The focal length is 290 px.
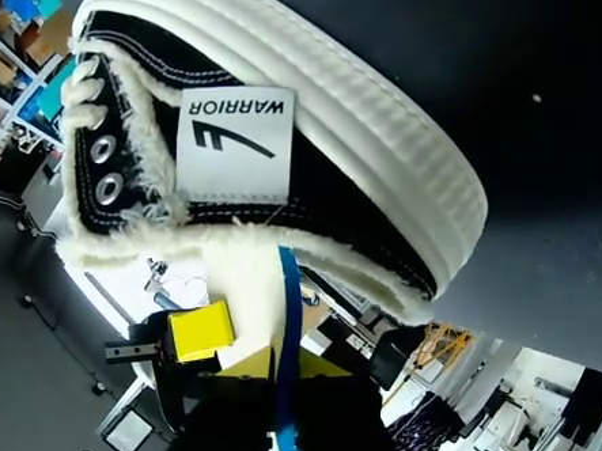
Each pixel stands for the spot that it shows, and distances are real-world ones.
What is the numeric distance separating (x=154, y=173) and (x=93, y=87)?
0.063 meters

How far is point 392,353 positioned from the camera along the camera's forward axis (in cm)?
229.1

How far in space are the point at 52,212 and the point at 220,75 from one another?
142.67 inches

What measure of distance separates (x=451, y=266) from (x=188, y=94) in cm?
10.5

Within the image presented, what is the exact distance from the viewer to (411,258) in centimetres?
8.8

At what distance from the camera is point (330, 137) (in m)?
0.082

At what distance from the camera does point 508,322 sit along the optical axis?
0.446ft

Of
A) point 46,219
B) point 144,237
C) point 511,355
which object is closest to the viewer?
point 144,237

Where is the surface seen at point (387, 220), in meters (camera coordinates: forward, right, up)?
(0.086, 0.027, 0.002)

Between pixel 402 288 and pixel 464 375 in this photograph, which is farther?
pixel 464 375

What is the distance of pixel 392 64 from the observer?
0.074m

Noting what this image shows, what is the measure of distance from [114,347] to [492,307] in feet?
0.821

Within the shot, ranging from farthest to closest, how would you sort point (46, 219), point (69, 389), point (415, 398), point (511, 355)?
point (415, 398)
point (46, 219)
point (69, 389)
point (511, 355)

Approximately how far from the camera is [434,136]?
0.083m

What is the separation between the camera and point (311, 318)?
5.904 feet

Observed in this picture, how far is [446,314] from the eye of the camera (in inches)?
8.57

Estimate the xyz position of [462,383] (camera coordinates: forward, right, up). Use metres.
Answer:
(1.404, 1.057, -0.985)

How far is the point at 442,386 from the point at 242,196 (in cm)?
198.6

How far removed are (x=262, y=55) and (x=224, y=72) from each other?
0.014m

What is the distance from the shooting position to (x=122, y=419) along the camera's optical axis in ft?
3.457

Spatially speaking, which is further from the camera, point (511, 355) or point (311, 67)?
point (511, 355)

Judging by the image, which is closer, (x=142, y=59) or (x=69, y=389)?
(x=142, y=59)

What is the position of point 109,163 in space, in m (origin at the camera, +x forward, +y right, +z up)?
(0.081, -0.066, 0.022)
